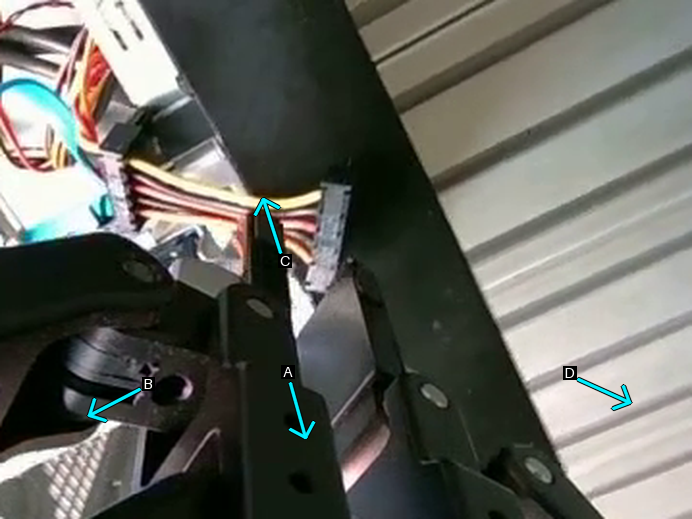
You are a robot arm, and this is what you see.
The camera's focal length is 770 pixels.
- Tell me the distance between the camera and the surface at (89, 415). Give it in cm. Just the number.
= 10.4
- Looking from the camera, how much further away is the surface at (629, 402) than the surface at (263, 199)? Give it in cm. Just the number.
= 24.5
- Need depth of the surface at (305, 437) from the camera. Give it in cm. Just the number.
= 9.0
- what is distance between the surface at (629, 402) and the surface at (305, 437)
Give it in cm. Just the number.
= 35.8
